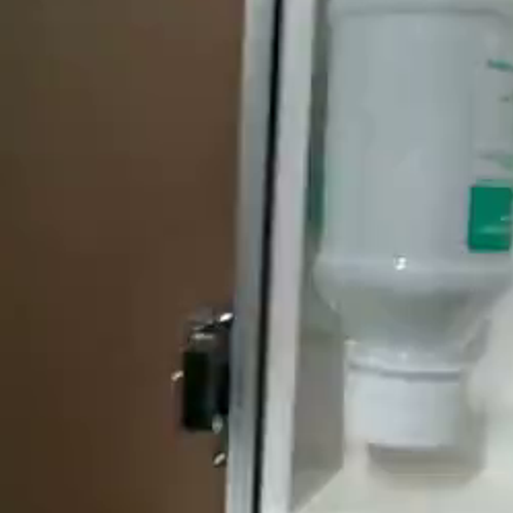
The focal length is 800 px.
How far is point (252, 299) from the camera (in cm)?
16.5
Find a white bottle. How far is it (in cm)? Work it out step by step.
Pixel: (427, 50)
Endpoints: (325, 208), (512, 217)
Span in the image = sqrt((512 - 325)**2 + (217 - 208)**2) = 187 px
Physical span ~ 4.0 cm
Depth = focal length * physical span / span in the image = 800 * 4.0 / 187 = 17.1 cm
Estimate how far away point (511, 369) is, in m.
0.213
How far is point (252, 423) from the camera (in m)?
0.166
